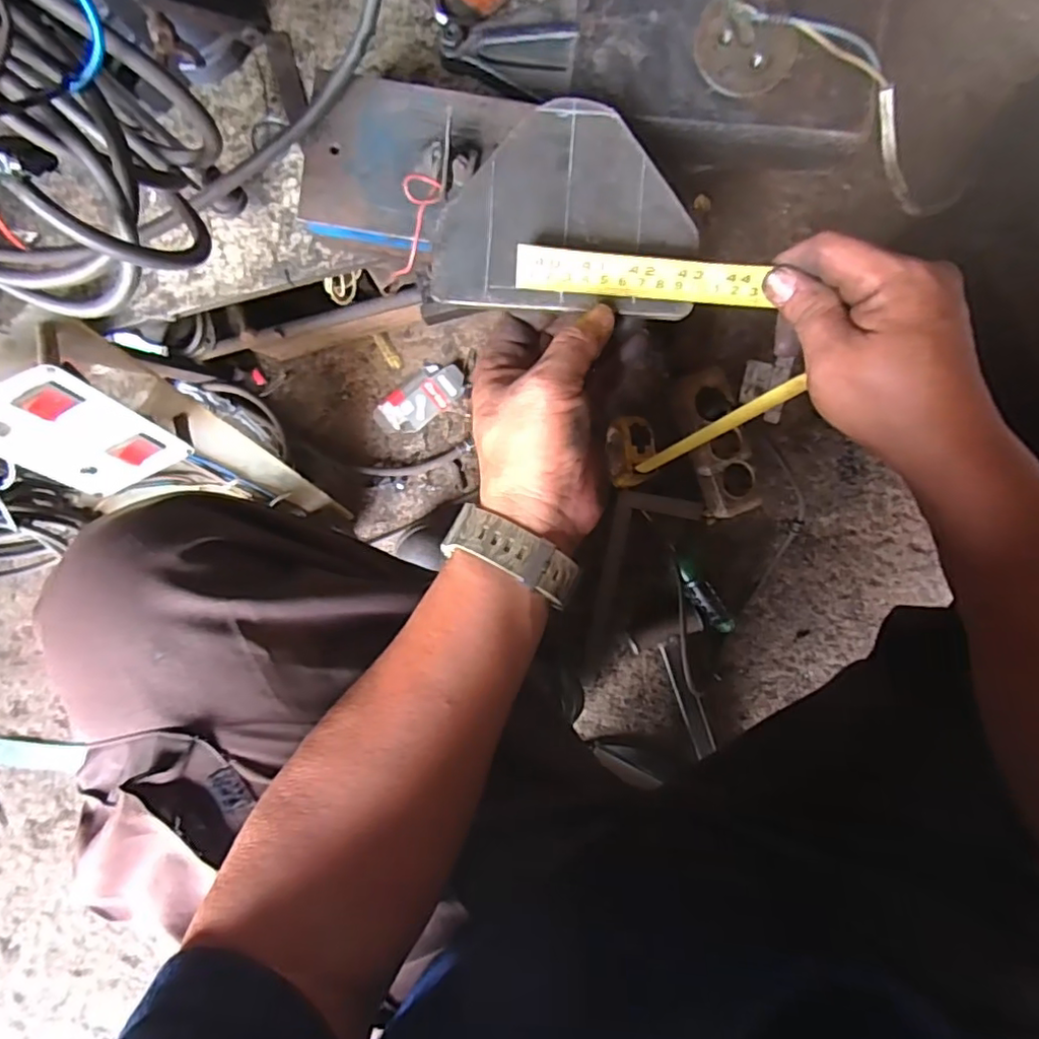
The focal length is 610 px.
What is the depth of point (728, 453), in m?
0.669
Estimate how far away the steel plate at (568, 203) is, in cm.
32.8
